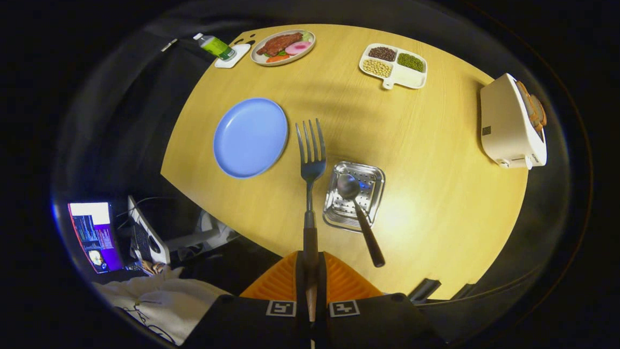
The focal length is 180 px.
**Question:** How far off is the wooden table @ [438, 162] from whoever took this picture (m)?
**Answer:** 0.27 m

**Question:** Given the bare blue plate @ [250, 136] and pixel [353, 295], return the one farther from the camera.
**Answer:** the bare blue plate @ [250, 136]

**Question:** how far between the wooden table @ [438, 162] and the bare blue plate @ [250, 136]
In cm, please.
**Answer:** 40 cm

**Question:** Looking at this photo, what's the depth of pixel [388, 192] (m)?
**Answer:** 0.30 m

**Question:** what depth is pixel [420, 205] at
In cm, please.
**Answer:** 27 cm

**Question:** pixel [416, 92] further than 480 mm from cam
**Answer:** no

